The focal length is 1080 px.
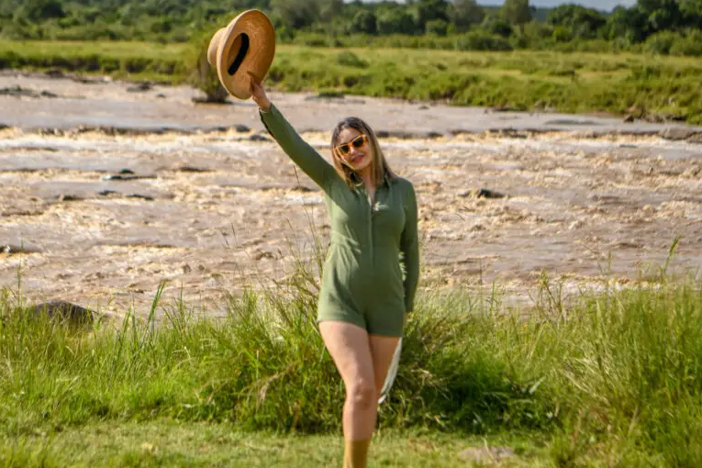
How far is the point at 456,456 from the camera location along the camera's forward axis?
5727 mm

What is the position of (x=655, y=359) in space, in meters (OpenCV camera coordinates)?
(1.73, 0.71, 6.21)

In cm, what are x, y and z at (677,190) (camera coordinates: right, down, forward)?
(641, -85, 2166)

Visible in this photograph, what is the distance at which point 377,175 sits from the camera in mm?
4770

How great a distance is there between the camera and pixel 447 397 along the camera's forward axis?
258 inches

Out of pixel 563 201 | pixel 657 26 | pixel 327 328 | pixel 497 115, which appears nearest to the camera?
pixel 327 328

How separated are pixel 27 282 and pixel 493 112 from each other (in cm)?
2731

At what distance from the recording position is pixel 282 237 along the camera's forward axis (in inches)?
640

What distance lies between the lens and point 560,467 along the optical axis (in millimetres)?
5467

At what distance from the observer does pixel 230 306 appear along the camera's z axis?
7.74m

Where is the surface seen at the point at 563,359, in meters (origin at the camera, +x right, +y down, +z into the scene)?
(1.36, 0.80, 6.96)

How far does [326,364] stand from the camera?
21.3 ft

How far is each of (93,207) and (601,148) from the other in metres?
14.9

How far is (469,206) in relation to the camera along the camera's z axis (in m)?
19.4

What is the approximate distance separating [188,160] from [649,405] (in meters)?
19.4

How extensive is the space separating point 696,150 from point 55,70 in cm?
3444

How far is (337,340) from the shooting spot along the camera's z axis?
4.53 meters

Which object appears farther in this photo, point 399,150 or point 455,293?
point 399,150

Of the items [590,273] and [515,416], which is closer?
[515,416]

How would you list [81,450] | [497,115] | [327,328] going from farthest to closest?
1. [497,115]
2. [81,450]
3. [327,328]

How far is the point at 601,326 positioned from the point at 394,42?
68957mm

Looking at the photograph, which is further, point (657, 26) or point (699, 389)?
point (657, 26)

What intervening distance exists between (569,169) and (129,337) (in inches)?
679
